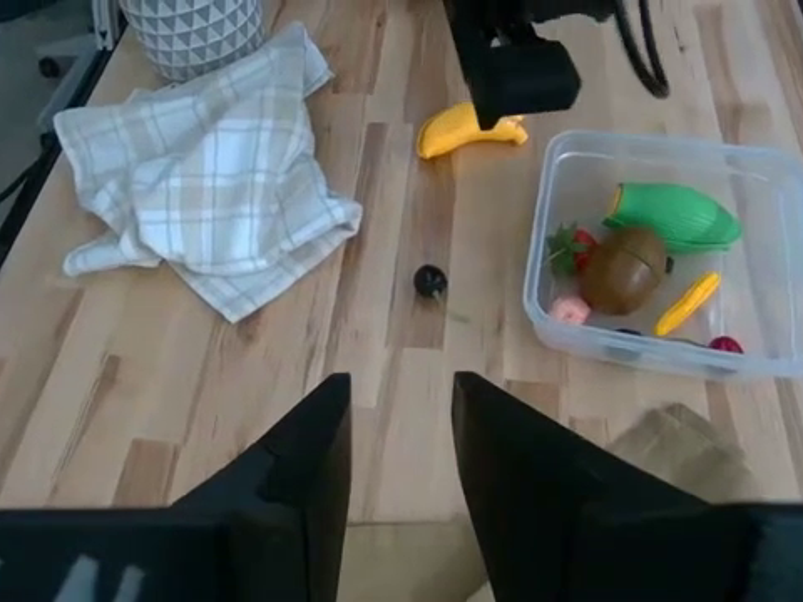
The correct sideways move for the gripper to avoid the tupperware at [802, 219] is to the left.
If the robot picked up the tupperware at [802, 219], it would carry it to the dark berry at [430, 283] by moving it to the left in the frame.
